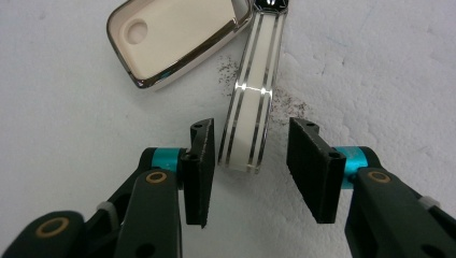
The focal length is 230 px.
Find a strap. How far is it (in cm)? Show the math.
Location: (253, 108)
Edges: (237, 80), (273, 87)
Size in the image = √((273 − 237)² + (87 − 80)²) = 37 px
Real size ≈ 1.6 cm
Distance = focal length × real size / size in the image = 230 × 1.6 / 37 = 9.9 cm
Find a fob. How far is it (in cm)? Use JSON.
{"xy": [175, 37], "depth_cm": 11.4}
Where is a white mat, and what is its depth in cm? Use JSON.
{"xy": [69, 133], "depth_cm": 12.4}
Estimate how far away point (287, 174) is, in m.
0.109
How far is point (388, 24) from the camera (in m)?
0.106
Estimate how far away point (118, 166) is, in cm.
12.0
